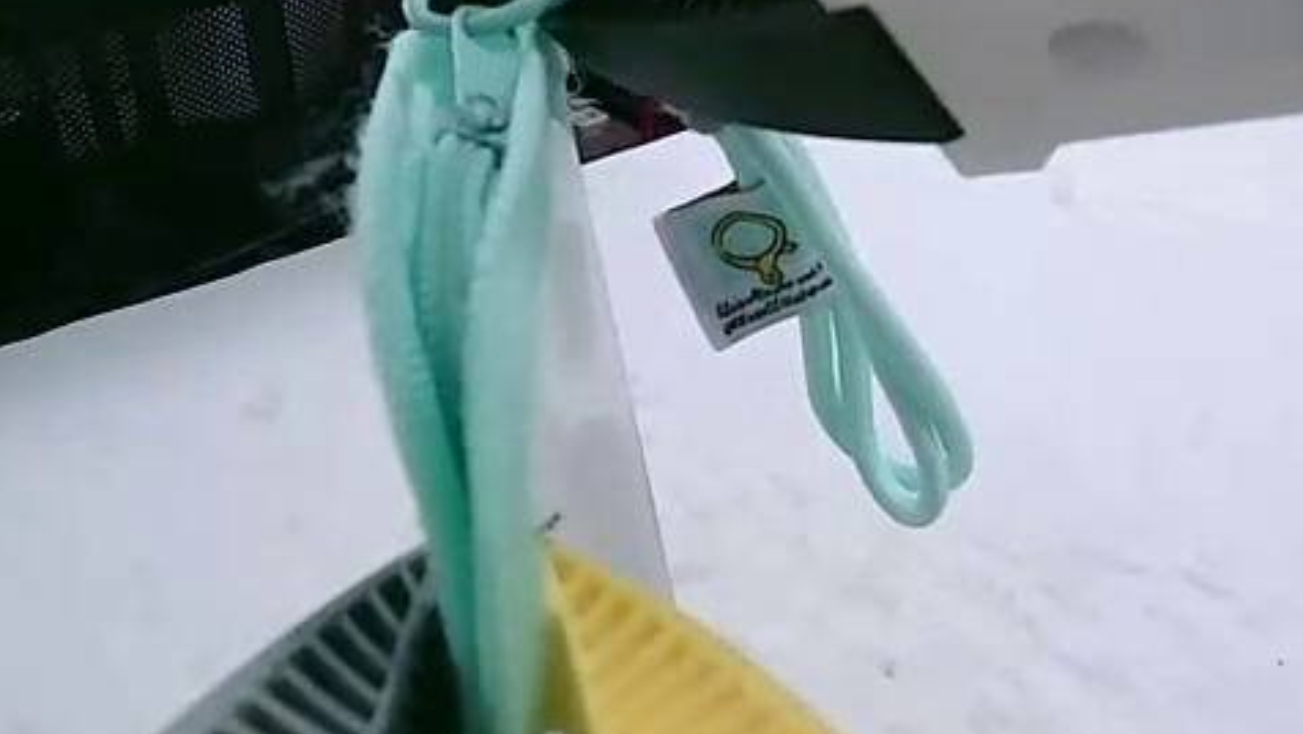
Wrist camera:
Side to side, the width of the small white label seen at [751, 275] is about 2.0 centimeters.
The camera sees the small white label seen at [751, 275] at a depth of 20.6 centimeters.
